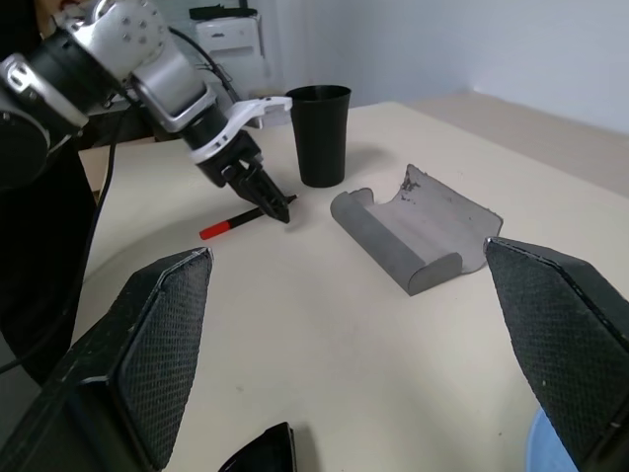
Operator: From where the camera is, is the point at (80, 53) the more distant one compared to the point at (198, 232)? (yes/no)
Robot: no
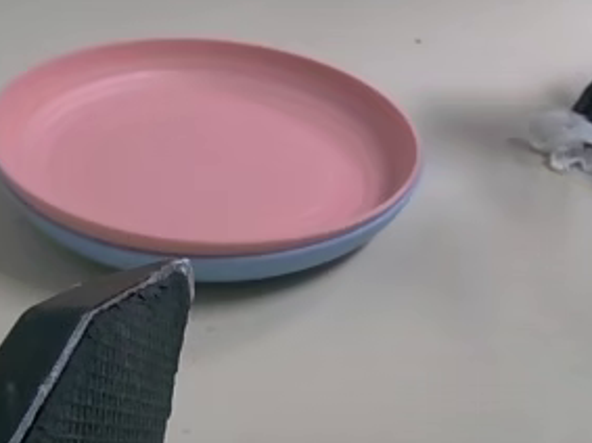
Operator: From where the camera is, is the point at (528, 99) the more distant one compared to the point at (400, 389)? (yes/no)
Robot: yes
